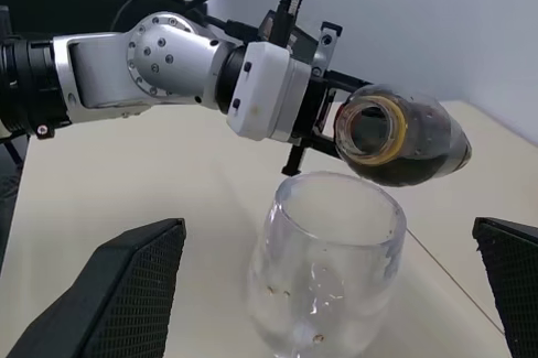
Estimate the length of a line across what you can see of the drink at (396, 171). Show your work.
True size: about 4.3 cm
Opposite edges: (358, 173), (439, 170)
Apparent size = sqrt((439 - 358)^2 + (173 - 170)^2) = 81 px
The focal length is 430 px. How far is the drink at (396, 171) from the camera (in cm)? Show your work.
Depth = focal length * true size / apparent size = 430 * 4.3 / 81 = 22.8 cm
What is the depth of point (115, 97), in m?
0.298
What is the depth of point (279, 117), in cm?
25.0
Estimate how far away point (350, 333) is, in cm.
19.8
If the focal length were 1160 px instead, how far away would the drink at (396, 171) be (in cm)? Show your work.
Depth = focal length * true size / apparent size = 1160 * 4.3 / 81 = 61.6 cm
